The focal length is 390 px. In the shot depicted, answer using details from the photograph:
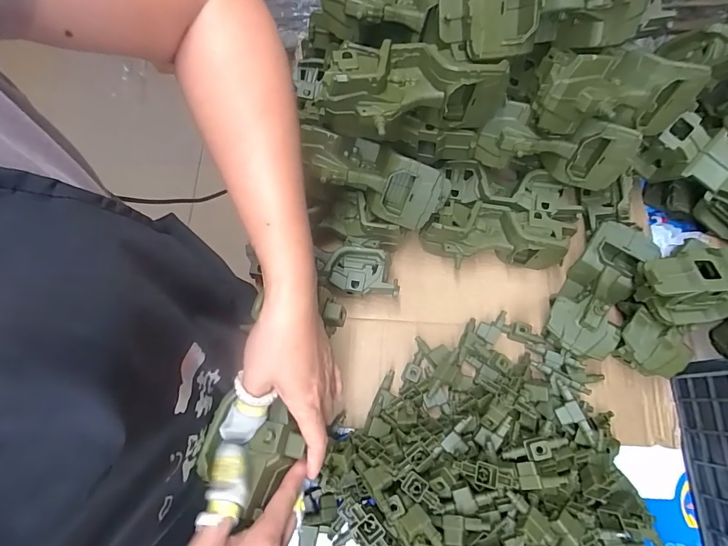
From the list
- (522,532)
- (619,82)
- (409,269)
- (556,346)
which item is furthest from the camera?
(409,269)

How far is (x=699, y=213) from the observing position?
479 millimetres

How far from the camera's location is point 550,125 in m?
0.410

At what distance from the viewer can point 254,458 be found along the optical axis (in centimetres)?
28.0

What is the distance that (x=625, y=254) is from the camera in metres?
0.486

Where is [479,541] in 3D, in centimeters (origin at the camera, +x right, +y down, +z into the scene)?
(11.0, 25.5, 37.5)

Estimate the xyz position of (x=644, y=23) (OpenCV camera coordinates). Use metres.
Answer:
(0.298, -0.265, 0.418)

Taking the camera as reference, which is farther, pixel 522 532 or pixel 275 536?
pixel 522 532

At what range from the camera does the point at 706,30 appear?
43.2 centimetres

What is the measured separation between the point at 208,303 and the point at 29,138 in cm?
15.0

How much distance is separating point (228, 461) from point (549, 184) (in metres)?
0.465

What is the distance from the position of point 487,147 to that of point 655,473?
422mm

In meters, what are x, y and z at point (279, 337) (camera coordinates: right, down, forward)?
(-0.056, 0.043, 0.261)

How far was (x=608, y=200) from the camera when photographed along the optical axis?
0.493m

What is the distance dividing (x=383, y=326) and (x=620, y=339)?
27.4cm

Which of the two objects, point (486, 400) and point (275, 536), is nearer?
point (275, 536)

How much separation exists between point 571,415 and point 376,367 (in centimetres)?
22.3

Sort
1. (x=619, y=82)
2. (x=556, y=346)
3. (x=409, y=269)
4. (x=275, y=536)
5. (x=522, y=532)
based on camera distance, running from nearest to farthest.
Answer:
(x=275, y=536) → (x=522, y=532) → (x=619, y=82) → (x=556, y=346) → (x=409, y=269)

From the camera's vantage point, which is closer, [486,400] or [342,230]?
[486,400]

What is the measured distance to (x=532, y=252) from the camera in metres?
0.484

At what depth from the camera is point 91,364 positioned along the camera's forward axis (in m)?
0.158

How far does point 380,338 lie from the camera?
51.1 cm

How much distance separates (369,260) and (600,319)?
0.881ft
